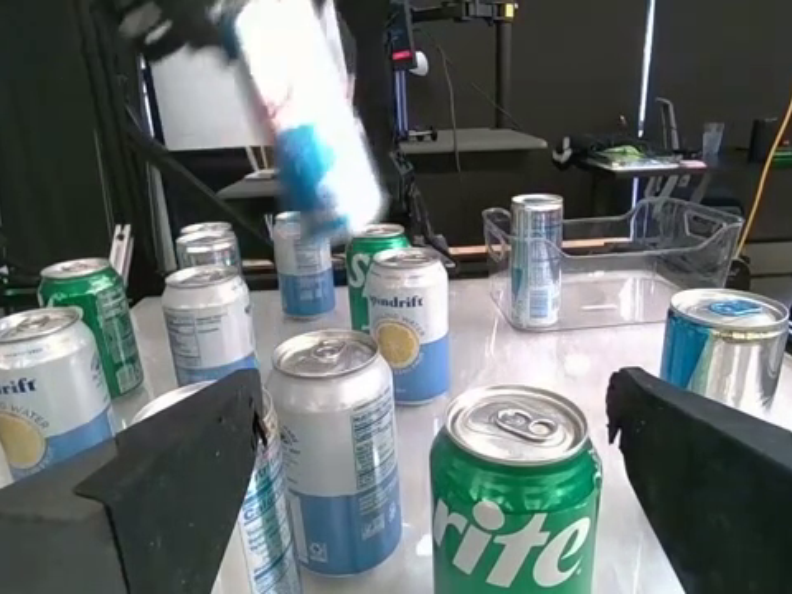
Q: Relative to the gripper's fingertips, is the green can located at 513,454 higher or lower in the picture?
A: lower
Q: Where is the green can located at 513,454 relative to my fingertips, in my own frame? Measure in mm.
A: right: 31 mm, down: 59 mm, forward: 58 mm
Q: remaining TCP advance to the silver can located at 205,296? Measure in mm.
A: 268 mm
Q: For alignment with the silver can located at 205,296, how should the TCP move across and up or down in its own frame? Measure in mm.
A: left: 146 mm, down: 78 mm
